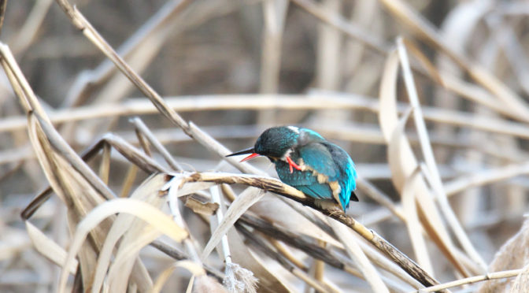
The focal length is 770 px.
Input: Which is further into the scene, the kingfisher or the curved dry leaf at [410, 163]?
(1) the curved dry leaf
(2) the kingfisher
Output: (1)
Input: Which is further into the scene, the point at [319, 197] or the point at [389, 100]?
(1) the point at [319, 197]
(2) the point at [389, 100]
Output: (2)
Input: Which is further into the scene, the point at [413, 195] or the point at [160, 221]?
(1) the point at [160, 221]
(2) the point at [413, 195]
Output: (2)
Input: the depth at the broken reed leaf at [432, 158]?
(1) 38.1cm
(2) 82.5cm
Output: (2)
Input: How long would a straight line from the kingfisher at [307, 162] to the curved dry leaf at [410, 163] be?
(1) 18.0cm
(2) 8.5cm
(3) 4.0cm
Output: (1)
